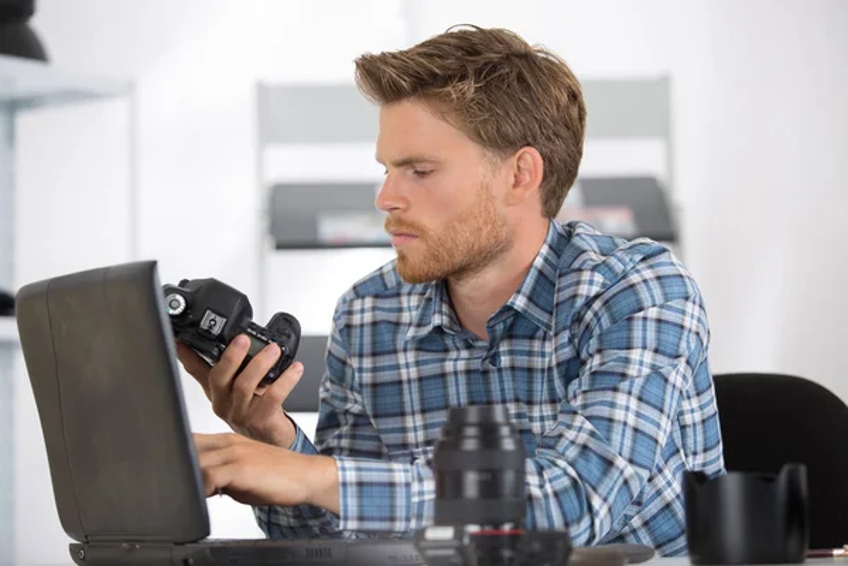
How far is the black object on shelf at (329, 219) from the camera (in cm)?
540.5
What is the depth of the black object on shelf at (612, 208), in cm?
540.8
